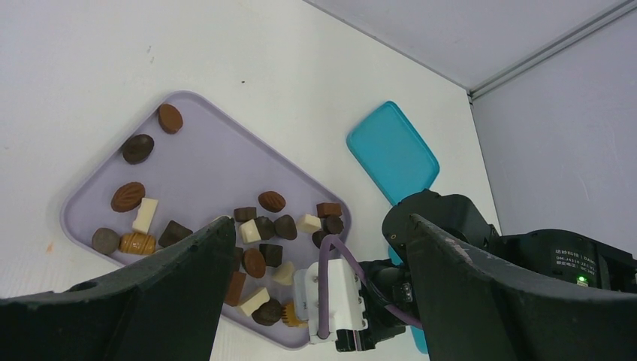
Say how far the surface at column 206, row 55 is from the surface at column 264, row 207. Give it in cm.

23.3 cm

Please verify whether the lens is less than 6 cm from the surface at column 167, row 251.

no

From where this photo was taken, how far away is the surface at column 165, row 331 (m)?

0.081 m

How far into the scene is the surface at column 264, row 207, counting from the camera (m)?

0.428 m

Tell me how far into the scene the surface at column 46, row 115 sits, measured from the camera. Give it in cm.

32.3 cm

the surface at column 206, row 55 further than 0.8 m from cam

no

